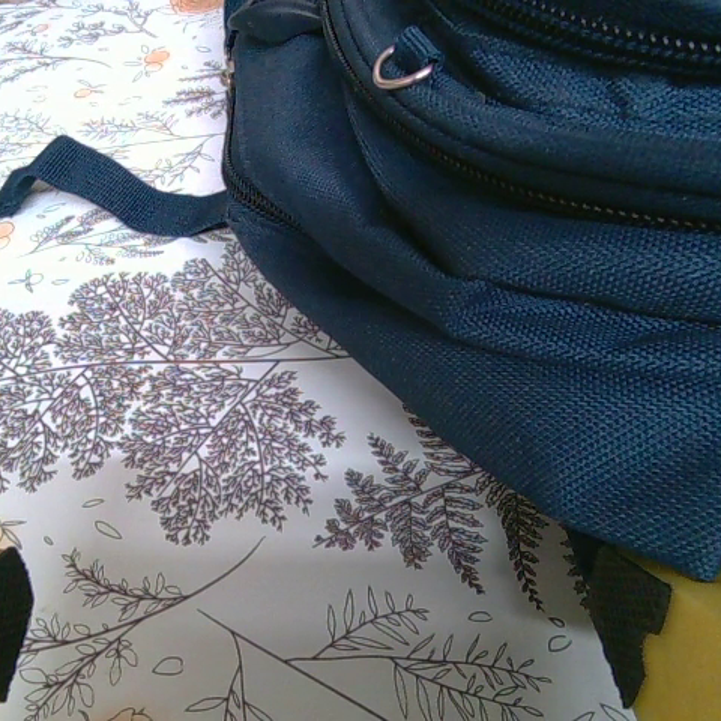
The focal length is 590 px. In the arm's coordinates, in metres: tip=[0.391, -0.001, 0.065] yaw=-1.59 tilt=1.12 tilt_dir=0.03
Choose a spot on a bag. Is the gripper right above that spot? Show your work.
Bag: pixel (514, 196)
Where the gripper would land: (336, 645)
Error right in the picture: about 0.036 m
Error up in the picture: about 0.044 m
Picture right, in the arm's axes = (cos(yaw), sin(yaw)) = (cos(-1.59), sin(-1.59)) = (-0.019, -1.000)
Picture up, in the arm's axes = (-sin(yaw), cos(yaw)) = (1.000, -0.019)
Move = error right * picture right + error up * picture up = 0.036 * (-0.019, -1.000) + 0.044 * (1.000, -0.019) = (0.043, -0.037) m
Goal = tip + move = (0.391, -0.001) + (0.043, -0.037) = (0.434, -0.038) m
Length of the move = sqrt(0.043^2 + (-0.037)^2) = 0.057 m
Lined up (within 0.02 m)? 0.057 >= 0.02, so no
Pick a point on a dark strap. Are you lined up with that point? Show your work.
Dark strap: pixel (71, 165)
Where the gripper would land: (336, 645)
Error right in the picture: about -0.093 m
Error up in the picture: about 0.169 m
Picture right, in the arm's axes = (cos(yaw), sin(yaw)) = (cos(-1.59), sin(-1.59)) = (-0.019, -1.000)
Picture up, in the arm's axes = (-sin(yaw), cos(yaw)) = (1.000, -0.019)
Move = error right * picture right + error up * picture up = -0.093 * (-0.019, -1.000) + 0.169 * (1.000, -0.019) = (0.171, 0.090) m
Goal = tip + move = (0.391, -0.001) + (0.171, 0.090) = (0.562, 0.089) m
Length of the move = sqrt(0.171^2 + 0.090^2) = 0.193 m
Lined up (within 0.02 m)? 0.193 >= 0.02, so no
